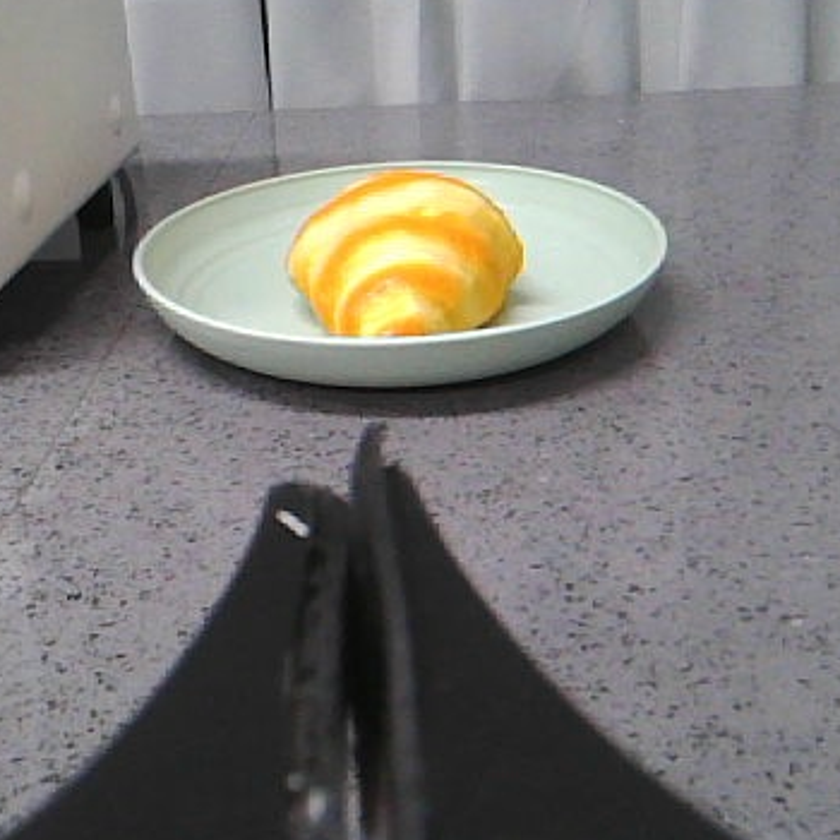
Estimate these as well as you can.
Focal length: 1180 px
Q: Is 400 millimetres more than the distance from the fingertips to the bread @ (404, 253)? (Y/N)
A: Y.
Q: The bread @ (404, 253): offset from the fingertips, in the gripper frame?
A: 22 millimetres to the right; 68 millimetres down; 266 millimetres forward.
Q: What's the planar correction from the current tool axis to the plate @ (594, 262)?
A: 99 millimetres to the right; 95 millimetres down.
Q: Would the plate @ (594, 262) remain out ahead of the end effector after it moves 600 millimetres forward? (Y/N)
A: N.
